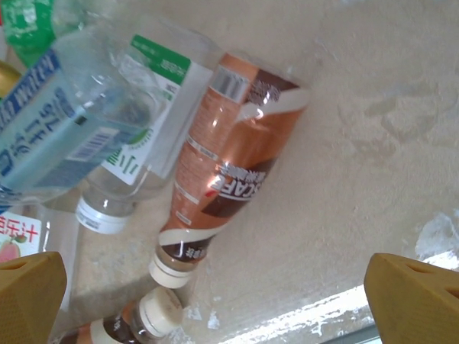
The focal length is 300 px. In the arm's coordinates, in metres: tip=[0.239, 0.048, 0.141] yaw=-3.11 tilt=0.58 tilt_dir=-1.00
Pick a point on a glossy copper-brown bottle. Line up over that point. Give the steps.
Glossy copper-brown bottle: at (226, 161)
Where the gripper would land: (274, 209)
Error right in the image ≈ -0.018 m
Error up in the image ≈ 0.035 m
Image right, in the arm's axes = (cos(yaw), sin(yaw)) = (cos(-3.11), sin(-3.11)) = (-1.000, -0.032)
Image up, in the arm's axes = (-sin(yaw), cos(yaw)) = (0.032, -1.000)
Move = error right · image right + error up · image up = -0.018 · (-1.000, -0.032) + 0.035 · (0.032, -1.000) = (0.019, -0.034) m
New position = tip + move = (0.239, 0.048) + (0.019, -0.034) = (0.258, 0.014) m
Distance to move = √(0.019² + (-0.034)²) = 0.039 m
Lined up before the move (within 0.02 m)? 0.039 ≥ 0.02, so no
